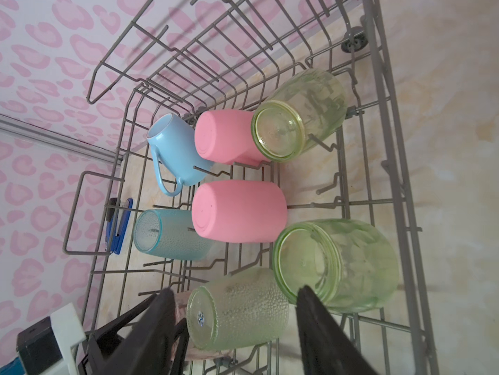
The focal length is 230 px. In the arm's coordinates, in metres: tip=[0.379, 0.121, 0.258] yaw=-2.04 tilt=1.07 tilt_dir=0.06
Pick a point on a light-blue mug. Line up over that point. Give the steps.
Light-blue mug: at (171, 135)
Going straight down, the gripper lands at: (329, 287)
Gap right in the picture ≈ -0.215 m
Gap up in the picture ≈ 0.196 m
Picture right, in the arm's axes = (cos(yaw), sin(yaw)) = (cos(-2.04), sin(-2.04)) = (-0.452, -0.892)
Picture up, in the arm's axes = (-sin(yaw), cos(yaw)) = (0.892, -0.452)
Move = gap right × picture right + gap up × picture up = -0.215 × (-0.452, -0.892) + 0.196 × (0.892, -0.452) = (0.272, 0.103) m
Goal = tip + move = (0.379, 0.121) + (0.272, 0.103) = (0.651, 0.224) m
Distance to move = √(0.272² + 0.103²) = 0.291 m
Lined up before moving (within 0.02 m)? 0.291 ≥ 0.02, so no
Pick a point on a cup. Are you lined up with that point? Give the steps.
Cup: at (240, 209)
Going straight down, the gripper lands at: (329, 287)
Gap right in the picture ≈ -0.093 m
Gap up in the picture ≈ 0.070 m
Picture right, in the arm's axes = (cos(yaw), sin(yaw)) = (cos(-2.04), sin(-2.04)) = (-0.452, -0.892)
Picture up, in the arm's axes = (-sin(yaw), cos(yaw)) = (0.892, -0.452)
Move = gap right × picture right + gap up × picture up = -0.093 × (-0.452, -0.892) + 0.070 × (0.892, -0.452) = (0.104, 0.051) m
Goal = tip + move = (0.379, 0.121) + (0.104, 0.051) = (0.483, 0.172) m
Distance to move = √(0.104² + 0.051²) = 0.116 m
Lined up (within 0.02 m)? 0.116 ≥ 0.02, so no
